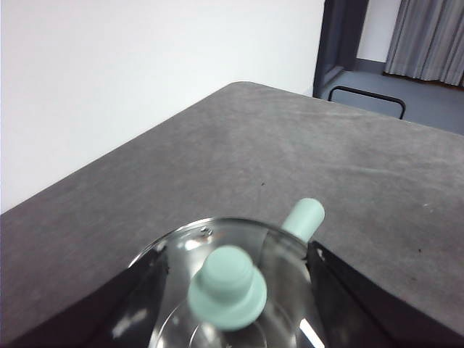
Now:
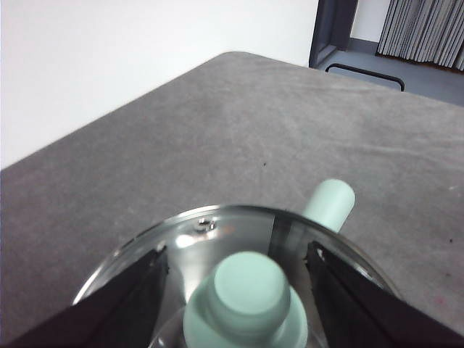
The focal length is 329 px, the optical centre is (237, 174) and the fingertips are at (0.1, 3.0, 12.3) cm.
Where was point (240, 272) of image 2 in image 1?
[222, 258]
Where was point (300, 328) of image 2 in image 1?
[261, 294]
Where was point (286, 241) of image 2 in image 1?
[269, 246]
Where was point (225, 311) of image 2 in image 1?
[211, 280]
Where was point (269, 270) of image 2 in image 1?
[241, 256]
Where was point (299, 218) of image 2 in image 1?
[274, 228]
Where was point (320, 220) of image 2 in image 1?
[294, 230]
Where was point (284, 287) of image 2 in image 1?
[249, 267]
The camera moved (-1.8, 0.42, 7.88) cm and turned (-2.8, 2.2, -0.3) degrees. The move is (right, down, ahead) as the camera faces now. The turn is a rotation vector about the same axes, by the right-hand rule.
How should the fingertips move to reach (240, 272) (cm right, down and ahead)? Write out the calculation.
In image 1: (222, 258)
Lens distortion: small
Without the rotation = (222, 258) rotated by (2.8, -2.2, 0.3) degrees = (209, 241)
Disparity in x = 209 - 240 = -31 px
Pixels from centre = 209 - 237 = -28 px
Depth = (focal length × move right - pixels from centre × move ahead) / disparity = (329 × (-1.8) - (-28) × 7.88) / (-31) = (-592.2 - (-220.64)) / (-31) = -371.56 / (-31) = 12.0 cm
Right of the camera = (x - centre x) × depth / focal length = (240 - 237) × 12.0 / 329 = 0.1 cm
Down from the camera = (y - centre y) × depth / focal length = (272 - 174) × 12.0 / 329 = 3.6 cm
Offset = (right, down, depth) - fingertips = (0.1, 3.6, 12.0) - (0.1, 3.0, 12.3) = (0.0, 0.6, -0.3) cm
Would closing now pinch that exact spot? yes
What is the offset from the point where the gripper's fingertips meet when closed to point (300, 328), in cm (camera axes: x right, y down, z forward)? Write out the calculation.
In image 1: (261, 294)
Lens distortion: small
Without the rotation = (261, 294) rotated by (2.8, -2.2, 0.3) degrees = (247, 276)
Disparity in x = 247 - 300 = -53 px
Pixels from centre = 247 - 237 = 10 px
Depth = (focal length × move right - pixels from centre × move ahead) / disparity = (329 × (-1.8) - 10 × 7.88) / (-53) = (-592.2 - 78.8) / (-53) = -671 / (-53) = 12.7 cm
Right of the camera = (x - centre x) × depth / focal length = (300 - 237) × 12.7 / 329 = 2.4 cm
Down from the camera = (y - centre y) × depth / focal length = (328 - 174) × 12.7 / 329 = 5.9 cm
Offset = (right, down, depth) - fingertips = (2.4, 5.9, 12.7) - (0.1, 3.0, 12.3) = (2.3, 2.9, 0.4) cm
Would closing now pinch that exact spot? no
